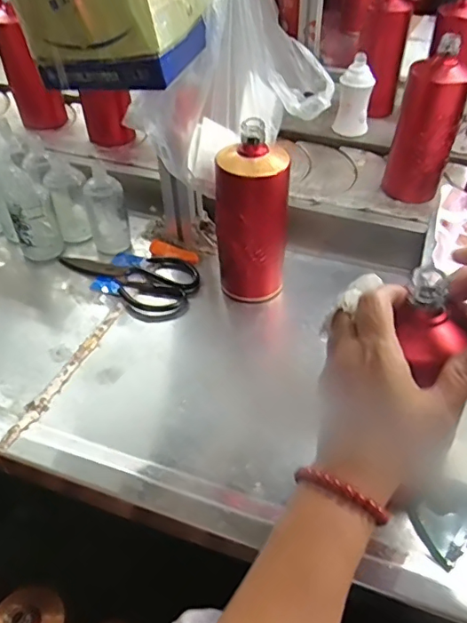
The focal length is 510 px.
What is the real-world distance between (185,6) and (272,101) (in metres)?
0.212

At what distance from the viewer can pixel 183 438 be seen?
0.502m

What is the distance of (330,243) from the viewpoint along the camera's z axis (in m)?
0.771

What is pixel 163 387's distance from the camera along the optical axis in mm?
551

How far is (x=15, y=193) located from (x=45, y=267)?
105 mm

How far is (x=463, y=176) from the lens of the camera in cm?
84.2

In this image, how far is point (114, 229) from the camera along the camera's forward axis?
0.730 meters

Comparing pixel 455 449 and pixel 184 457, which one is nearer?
pixel 184 457

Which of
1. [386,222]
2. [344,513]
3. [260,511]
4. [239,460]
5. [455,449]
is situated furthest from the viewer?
[386,222]

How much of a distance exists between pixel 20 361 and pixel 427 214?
22.88 inches

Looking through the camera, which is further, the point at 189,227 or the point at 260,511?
the point at 189,227

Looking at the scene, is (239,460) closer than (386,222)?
Yes

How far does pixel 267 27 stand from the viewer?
1.990 ft

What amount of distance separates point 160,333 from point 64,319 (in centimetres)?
12.5

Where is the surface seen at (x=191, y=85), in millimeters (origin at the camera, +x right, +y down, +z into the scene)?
(-44, -234, 544)

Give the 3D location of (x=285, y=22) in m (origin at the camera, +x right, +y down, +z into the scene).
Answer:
(0.125, -0.686, 1.247)

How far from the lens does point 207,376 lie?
56.1 centimetres

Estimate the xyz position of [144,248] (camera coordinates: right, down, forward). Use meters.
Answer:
(-0.128, -0.090, 0.742)

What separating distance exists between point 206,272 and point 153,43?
0.305 meters

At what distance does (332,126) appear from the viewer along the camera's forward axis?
93.7 centimetres

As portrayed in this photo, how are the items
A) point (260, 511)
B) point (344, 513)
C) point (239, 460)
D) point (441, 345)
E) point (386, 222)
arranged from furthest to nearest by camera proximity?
point (386, 222), point (239, 460), point (260, 511), point (441, 345), point (344, 513)

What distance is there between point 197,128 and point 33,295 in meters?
0.306

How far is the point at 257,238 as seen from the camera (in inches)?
23.58
